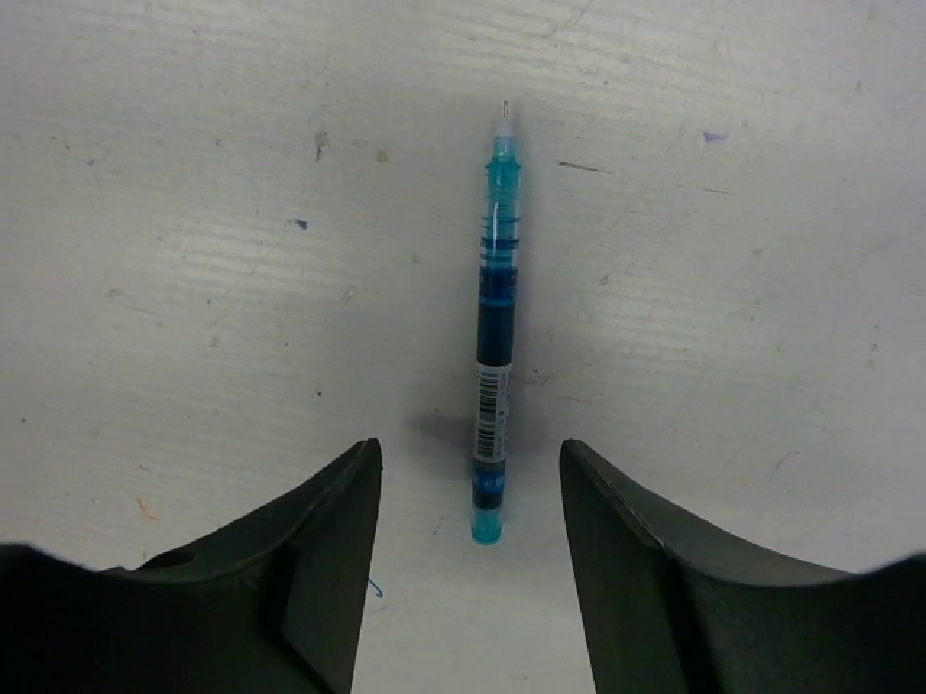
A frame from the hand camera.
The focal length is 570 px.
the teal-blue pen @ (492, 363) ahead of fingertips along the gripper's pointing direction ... 1.2 centimetres
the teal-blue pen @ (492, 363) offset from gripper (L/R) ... right by 0.6 centimetres
